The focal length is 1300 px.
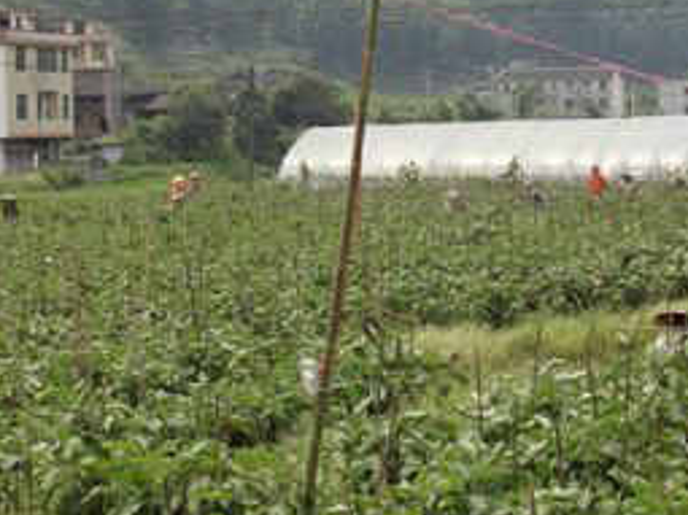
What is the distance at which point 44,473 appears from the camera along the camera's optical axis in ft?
19.8

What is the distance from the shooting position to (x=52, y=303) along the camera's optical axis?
45.6 feet

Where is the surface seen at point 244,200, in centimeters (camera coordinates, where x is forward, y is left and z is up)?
(2641, 198, 114)

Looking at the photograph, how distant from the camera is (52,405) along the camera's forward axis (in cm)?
753

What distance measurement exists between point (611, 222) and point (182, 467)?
1461cm

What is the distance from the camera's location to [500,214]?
2133 centimetres

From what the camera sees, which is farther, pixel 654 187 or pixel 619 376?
pixel 654 187

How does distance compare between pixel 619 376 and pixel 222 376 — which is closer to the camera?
pixel 619 376

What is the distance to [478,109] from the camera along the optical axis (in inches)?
2304

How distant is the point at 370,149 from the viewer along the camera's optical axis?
3642cm

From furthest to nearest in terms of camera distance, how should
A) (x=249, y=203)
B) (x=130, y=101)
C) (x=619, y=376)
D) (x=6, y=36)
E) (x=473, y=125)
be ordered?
(x=130, y=101) > (x=6, y=36) > (x=473, y=125) > (x=249, y=203) > (x=619, y=376)

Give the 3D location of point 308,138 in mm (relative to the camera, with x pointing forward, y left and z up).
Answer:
(37982, 993, 3446)

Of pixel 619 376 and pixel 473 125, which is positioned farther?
pixel 473 125

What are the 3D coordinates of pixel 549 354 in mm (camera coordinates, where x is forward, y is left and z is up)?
(10884, -1725, -817)

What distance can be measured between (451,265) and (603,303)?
7.05ft

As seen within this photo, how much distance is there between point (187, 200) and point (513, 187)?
272 inches

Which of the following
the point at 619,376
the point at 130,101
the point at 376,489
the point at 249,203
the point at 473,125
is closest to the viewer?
the point at 376,489

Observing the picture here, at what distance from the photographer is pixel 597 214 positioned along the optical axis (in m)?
20.8

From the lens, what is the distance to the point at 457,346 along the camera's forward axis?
35.5ft

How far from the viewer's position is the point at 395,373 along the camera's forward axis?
25.4 feet

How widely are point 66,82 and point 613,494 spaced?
47.9 metres

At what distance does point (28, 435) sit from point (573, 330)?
6298 mm

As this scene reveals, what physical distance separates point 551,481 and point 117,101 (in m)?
60.7
